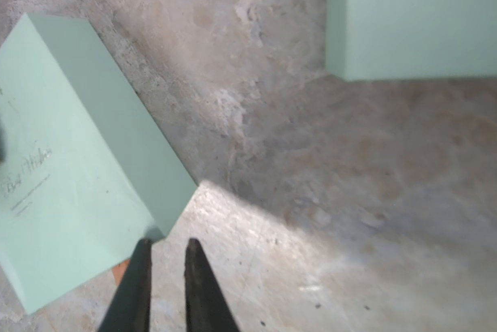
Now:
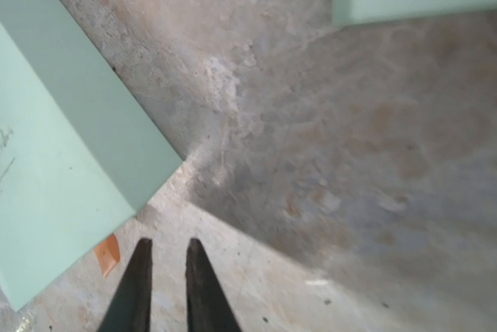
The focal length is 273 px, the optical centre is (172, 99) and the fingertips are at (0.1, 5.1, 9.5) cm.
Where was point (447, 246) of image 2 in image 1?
[417, 256]
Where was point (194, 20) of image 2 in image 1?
[207, 57]
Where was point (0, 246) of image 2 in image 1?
[18, 256]
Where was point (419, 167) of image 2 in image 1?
[394, 190]
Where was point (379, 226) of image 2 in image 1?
[362, 239]
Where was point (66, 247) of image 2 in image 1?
[89, 261]
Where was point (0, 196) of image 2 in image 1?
[28, 207]
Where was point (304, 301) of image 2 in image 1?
[297, 306]
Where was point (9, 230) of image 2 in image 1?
[29, 241]
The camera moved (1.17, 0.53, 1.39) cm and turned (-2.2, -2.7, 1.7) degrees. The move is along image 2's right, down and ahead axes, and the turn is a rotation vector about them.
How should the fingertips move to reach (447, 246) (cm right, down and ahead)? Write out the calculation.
In image 1: (417, 256)
Lens distortion: small
Corrected for the turn = (417, 256) rotated by (2.2, 2.7, -1.7) degrees = (440, 241)
Shift in x = 440 - 447 = -7 px, too small to triangulate
Depth by eye ≈ 7.8 cm
Right of the camera ≈ 8.0 cm
Down from the camera ≈ 3.9 cm
Offset = (right, down, depth) - fingertips = (8.0, 3.9, 7.8) - (0.1, 5.1, 9.5) = (7.9, -1.2, -1.7) cm
If I closed now, would that point be between the fingertips? no
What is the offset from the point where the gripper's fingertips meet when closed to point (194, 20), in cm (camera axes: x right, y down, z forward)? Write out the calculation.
In image 1: (207, 57)
Lens distortion: small
Corrected for the turn = (207, 57) rotated by (2.2, 2.7, -1.7) degrees = (219, 45)
Shift in x = 219 - 194 = 25 px
Pixels from centre = 219 - 172 = 47 px
Depth = (focal length · move right - pixels from centre · move ahead) / shift = (273 · 1.17 - 47 · 1.39) / 25 = (319.41 - 65.33) / 25 = 254.08 / 25 = 10.2 cm
Right of the camera ≈ 0.8 cm
Down from the camera ≈ -2.7 cm
Offset = (right, down, depth) - fingertips = (0.8, -2.7, 10.2) - (0.1, 5.1, 9.5) = (0.7, -7.8, 0.7) cm
If I closed now, would that point be between the fingertips? no
